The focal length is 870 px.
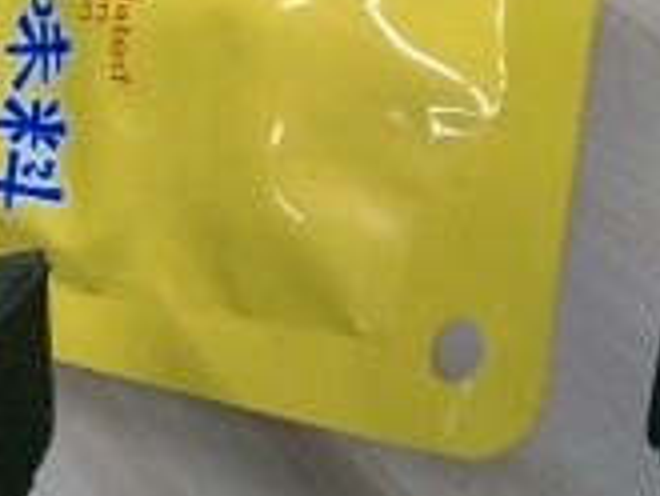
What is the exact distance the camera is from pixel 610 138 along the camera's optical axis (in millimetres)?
198

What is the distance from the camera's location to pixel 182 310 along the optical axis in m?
0.14

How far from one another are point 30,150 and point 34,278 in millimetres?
76

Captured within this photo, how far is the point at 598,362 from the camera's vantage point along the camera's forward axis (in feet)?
0.55

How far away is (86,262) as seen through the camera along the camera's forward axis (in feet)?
0.49

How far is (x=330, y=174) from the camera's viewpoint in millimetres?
129

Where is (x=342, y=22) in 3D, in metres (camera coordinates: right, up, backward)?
(0.002, 0.033, -0.128)

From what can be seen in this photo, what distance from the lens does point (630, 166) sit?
193mm

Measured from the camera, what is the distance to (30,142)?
0.15 metres

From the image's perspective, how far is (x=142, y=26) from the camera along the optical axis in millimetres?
143

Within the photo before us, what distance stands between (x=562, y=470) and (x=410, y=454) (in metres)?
0.03

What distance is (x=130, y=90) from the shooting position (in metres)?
0.14

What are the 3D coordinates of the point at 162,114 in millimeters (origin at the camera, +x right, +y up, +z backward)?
(-28, 22, -142)

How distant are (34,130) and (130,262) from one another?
0.107 ft

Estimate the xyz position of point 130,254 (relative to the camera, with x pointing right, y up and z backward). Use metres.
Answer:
(-0.034, -0.001, -0.146)
